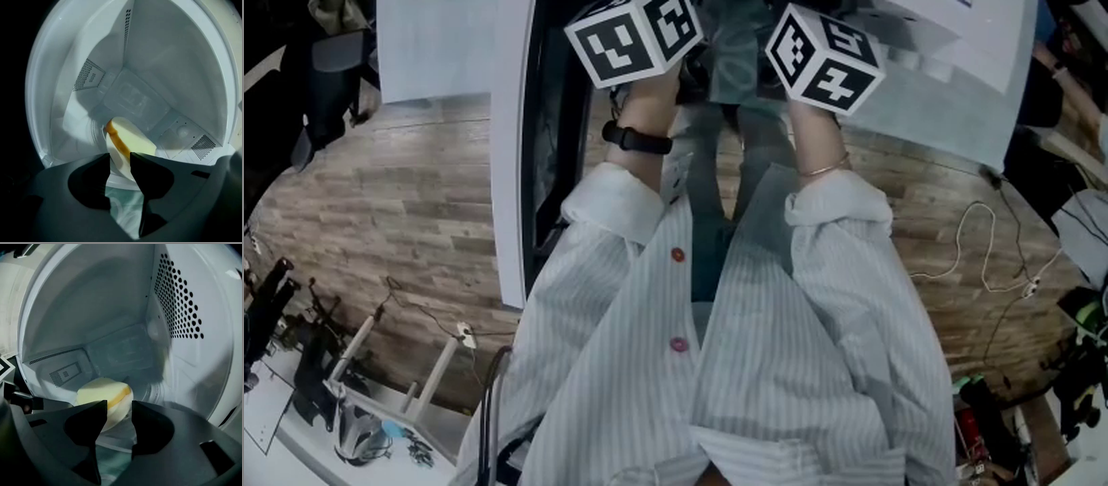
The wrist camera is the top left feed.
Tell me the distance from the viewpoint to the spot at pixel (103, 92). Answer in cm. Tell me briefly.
Relative to the camera, the spot at pixel (103, 92) sits at a depth of 24 centimeters.
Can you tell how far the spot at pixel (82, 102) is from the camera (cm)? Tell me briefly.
Looking through the camera, the spot at pixel (82, 102) is about 14 centimeters away.
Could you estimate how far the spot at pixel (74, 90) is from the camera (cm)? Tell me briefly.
The z-distance from the camera to the spot at pixel (74, 90) is 10 centimeters.
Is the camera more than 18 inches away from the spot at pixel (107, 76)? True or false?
false
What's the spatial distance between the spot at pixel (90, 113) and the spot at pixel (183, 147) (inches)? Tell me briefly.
From the spot at pixel (90, 113) to the spot at pixel (183, 147) it is 11 inches.
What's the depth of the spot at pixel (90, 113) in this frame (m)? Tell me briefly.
The spot at pixel (90, 113) appears at a camera distance of 0.17 meters.
